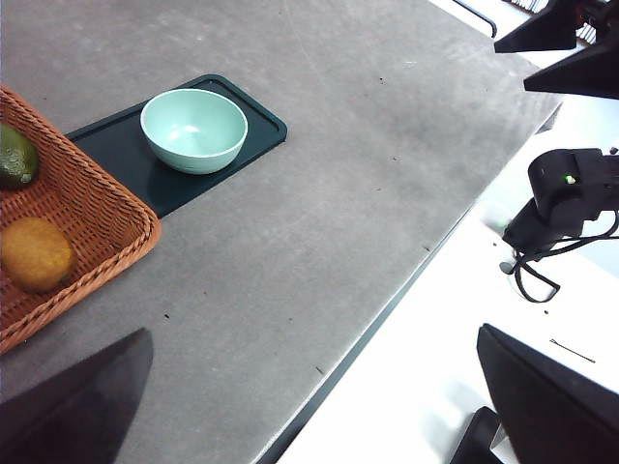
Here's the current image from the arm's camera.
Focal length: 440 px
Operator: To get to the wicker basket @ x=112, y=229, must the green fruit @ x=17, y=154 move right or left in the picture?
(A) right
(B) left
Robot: A
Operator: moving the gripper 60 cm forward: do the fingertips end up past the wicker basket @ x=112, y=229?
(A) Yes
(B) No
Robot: A
